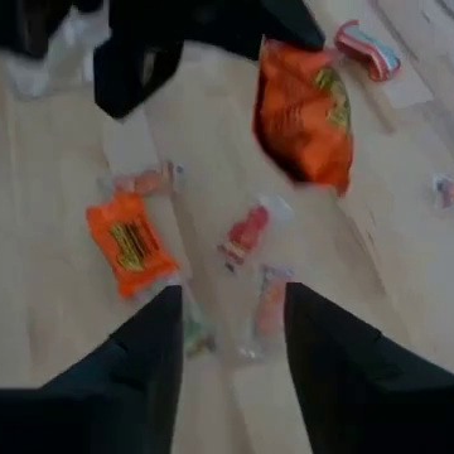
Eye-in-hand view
Would the orange wrapper seen at [300, 126] go between two walls 7 cm apart? Answer: yes
Depth to the orange wrapper seen at [300, 126], please. [cm] Answer: about 14.8 cm
